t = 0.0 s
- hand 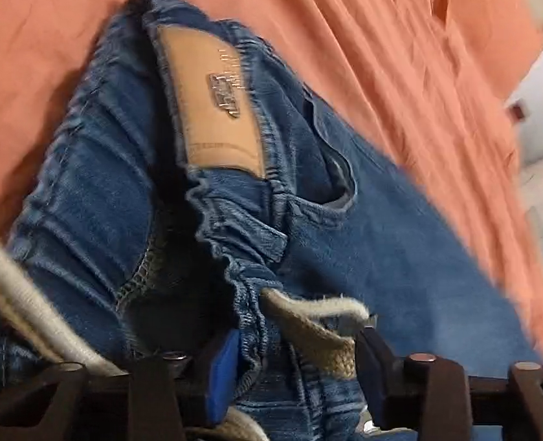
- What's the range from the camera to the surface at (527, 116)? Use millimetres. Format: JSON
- {"result_mm": 1983}
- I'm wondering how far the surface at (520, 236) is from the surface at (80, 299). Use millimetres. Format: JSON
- {"result_mm": 930}
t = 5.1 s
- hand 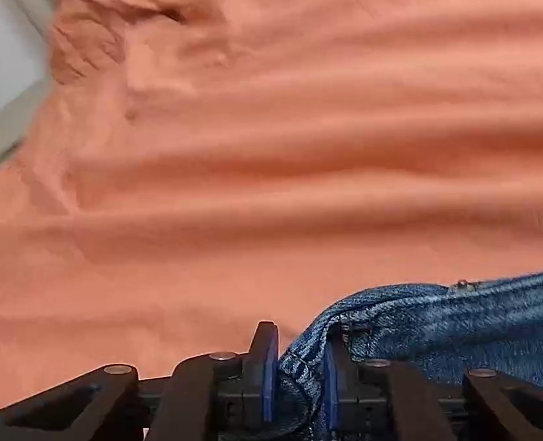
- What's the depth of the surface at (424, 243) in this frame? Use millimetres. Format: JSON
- {"result_mm": 194}
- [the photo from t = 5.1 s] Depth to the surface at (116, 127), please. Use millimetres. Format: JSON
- {"result_mm": 430}
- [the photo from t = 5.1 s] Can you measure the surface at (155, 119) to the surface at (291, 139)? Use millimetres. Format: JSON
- {"result_mm": 158}
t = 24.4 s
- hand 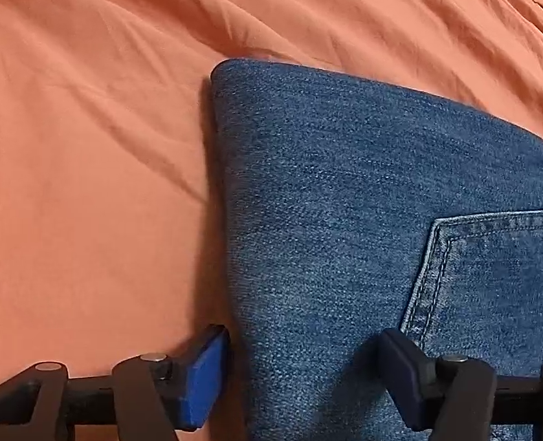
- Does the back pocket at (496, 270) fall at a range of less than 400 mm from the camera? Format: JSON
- {"result": true}
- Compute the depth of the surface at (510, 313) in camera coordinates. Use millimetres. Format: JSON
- {"result_mm": 164}
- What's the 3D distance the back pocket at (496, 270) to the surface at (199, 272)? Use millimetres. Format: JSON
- {"result_mm": 112}
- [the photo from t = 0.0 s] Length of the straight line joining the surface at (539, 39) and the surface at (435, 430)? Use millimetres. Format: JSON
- {"result_mm": 1604}
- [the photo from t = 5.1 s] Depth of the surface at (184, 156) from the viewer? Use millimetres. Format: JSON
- {"result_mm": 308}
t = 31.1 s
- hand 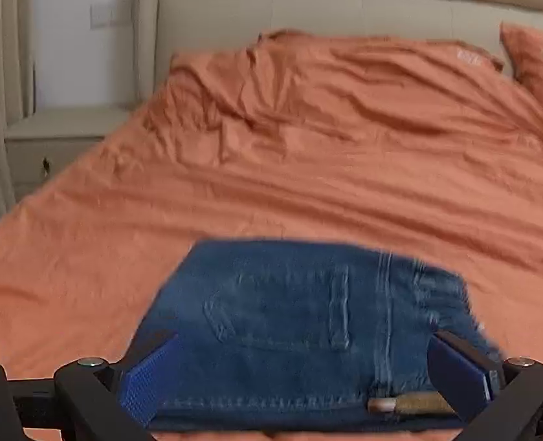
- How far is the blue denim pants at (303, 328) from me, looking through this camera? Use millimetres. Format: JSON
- {"result_mm": 416}
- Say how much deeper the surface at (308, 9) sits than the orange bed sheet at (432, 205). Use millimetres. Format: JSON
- {"result_mm": 577}
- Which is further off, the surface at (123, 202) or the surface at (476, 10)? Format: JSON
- {"result": "surface at (476, 10)"}
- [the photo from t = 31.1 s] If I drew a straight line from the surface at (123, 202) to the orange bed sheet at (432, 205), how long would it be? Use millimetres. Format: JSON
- {"result_mm": 468}
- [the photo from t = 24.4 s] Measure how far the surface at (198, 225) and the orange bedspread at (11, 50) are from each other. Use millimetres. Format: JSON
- {"result_mm": 101}
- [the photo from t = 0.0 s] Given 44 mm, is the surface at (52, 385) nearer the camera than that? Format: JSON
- {"result": false}
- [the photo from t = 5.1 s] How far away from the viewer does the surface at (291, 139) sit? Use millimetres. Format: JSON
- {"result_mm": 265}
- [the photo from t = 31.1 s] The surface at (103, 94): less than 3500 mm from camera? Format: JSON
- {"result": true}
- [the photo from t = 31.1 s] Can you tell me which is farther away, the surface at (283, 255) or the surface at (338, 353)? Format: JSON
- {"result": "surface at (283, 255)"}
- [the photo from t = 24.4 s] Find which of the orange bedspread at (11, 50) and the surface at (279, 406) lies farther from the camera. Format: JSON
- {"result": "orange bedspread at (11, 50)"}
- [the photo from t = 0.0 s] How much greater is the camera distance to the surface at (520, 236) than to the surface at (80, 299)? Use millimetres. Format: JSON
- {"result_mm": 751}
